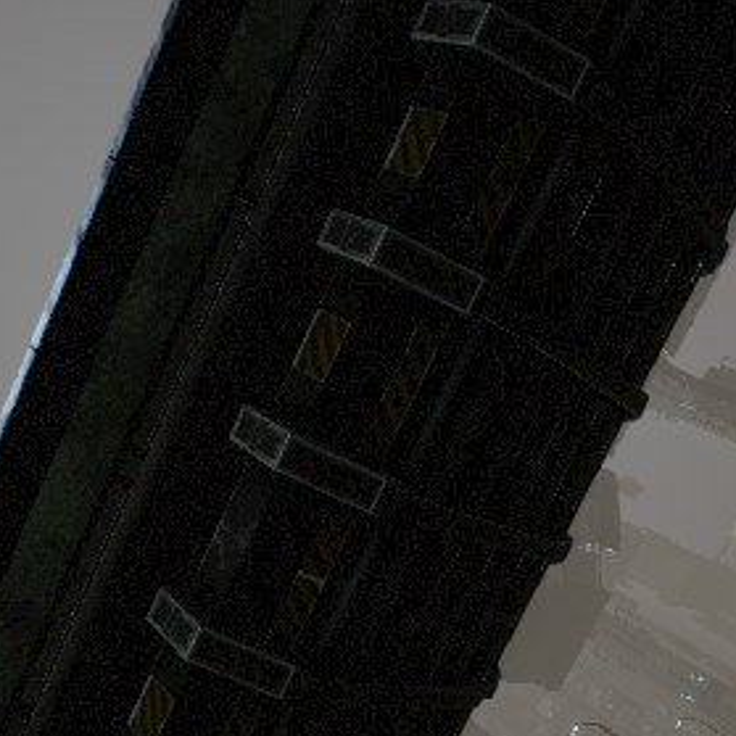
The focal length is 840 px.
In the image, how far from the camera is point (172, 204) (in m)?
5.76

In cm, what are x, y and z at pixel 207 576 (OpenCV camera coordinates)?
(-105, 138, 540)

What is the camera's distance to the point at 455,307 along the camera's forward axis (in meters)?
5.11

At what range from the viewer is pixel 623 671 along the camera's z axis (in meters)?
72.6

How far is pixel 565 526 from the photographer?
274 inches

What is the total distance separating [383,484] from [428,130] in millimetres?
2116

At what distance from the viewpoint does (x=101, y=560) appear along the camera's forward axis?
5782mm

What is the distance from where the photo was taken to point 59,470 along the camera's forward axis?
5.78 metres

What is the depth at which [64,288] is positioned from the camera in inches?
215

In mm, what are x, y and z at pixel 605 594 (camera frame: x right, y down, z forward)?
(12621, 12088, 42940)

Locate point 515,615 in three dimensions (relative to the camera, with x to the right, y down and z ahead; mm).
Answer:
(1200, 2016, 6555)

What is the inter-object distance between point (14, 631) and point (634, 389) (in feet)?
16.0

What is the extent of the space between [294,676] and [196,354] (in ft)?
7.24

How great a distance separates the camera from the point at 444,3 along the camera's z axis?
5.34 meters

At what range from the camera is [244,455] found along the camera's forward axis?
18.8ft
